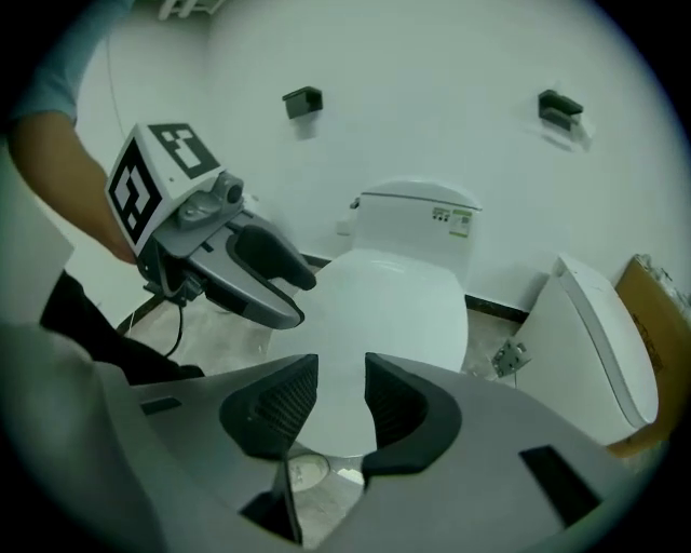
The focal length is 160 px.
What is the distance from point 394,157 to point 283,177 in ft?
2.199

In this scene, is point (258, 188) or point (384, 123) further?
point (258, 188)

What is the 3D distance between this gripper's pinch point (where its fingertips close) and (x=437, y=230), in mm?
443

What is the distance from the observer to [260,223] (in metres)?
0.161

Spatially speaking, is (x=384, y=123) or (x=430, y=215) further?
(x=384, y=123)

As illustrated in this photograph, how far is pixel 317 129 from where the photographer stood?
656mm

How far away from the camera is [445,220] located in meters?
0.394

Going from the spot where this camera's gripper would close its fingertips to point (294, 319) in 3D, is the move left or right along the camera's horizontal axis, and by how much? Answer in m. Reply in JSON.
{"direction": "left", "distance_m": 0.034}

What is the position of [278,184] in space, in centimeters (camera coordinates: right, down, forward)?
(-43.4, -58.4, 94.0)

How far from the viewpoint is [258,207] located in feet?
2.907

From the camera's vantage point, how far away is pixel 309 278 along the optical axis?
0.570 feet

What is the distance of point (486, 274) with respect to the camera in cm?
69.2

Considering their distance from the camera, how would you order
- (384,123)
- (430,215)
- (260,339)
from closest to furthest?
(430,215), (384,123), (260,339)

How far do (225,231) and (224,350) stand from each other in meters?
0.847

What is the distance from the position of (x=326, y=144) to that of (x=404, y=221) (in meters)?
0.612

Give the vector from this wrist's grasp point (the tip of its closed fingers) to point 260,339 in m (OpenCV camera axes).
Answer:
(-0.408, 0.271, 0.617)

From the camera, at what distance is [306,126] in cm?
66.5

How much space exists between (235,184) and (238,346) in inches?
32.99

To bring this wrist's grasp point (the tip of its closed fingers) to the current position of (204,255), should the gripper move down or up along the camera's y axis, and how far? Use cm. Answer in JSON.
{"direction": "up", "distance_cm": 6.6}

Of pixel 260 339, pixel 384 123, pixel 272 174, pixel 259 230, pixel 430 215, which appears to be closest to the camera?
pixel 259 230

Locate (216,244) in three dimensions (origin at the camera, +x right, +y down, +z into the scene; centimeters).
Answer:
(-9.8, -2.3, 10.5)

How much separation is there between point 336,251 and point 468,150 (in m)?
0.869

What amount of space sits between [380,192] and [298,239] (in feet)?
2.659

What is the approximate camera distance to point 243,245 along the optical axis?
0.151m

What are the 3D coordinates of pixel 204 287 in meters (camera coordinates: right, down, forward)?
(-0.101, 0.010, 0.096)

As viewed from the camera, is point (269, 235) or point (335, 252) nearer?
point (269, 235)

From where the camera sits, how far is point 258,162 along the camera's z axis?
35.22 inches
